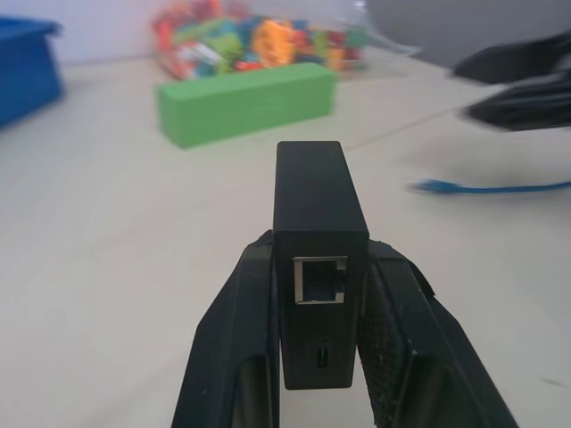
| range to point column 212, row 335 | 6 centimetres |
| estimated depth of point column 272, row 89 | 37 centimetres |
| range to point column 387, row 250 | 8 centimetres |
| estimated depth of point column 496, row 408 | 5 centimetres |
